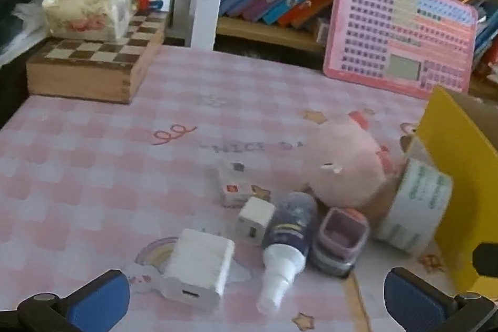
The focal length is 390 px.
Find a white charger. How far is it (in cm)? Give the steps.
Position in the image: (196, 271)
Opposite edges: (187, 303), (207, 233)
Size in the image = √((207 - 187)² + (303 - 233)²) = 73 px
True size ≈ 5.4 cm
Depth = focal length · true size / size in the image = 390 · 5.4 / 73 = 28.8 cm
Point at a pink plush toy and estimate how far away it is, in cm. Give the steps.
Position in the image: (345, 167)
Opposite edges: (309, 187), (375, 142)
Size in the image = √((375 - 309)² + (187 - 142)²) = 80 px
True size ≈ 7.0 cm
Depth = focal length · true size / size in the image = 390 · 7.0 / 80 = 34.1 cm
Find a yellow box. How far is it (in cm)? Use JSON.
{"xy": [495, 191], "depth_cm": 30.3}
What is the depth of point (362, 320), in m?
0.291
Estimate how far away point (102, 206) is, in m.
0.331
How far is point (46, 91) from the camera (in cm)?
45.0
